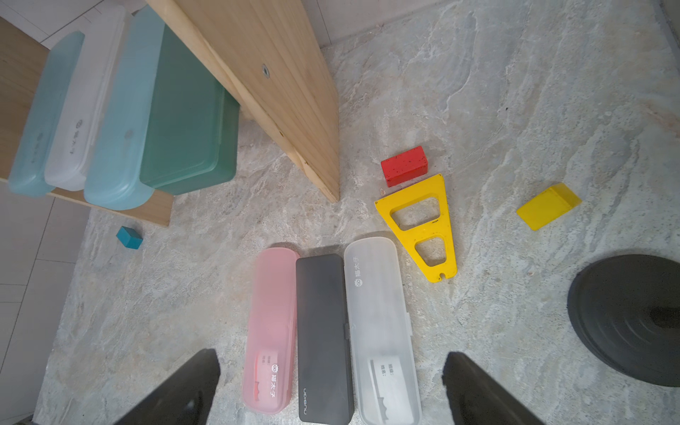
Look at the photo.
Is the red block seen at (407,165) less than 20 millimetres in width? Format: JSON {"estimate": false}
Compared to the pink pencil case seen at (270,346), is the small yellow block seen at (556,199) more to the left or to the right in this photo? Format: JSON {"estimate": "right"}
Getting the black case seen at (324,360) to the small yellow block seen at (556,199) means moving it which way on screen, right or left? Format: JSON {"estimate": "right"}
Moving the red block seen at (407,165) horizontally to reach the small yellow block seen at (556,199): right or left? Format: JSON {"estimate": "right"}
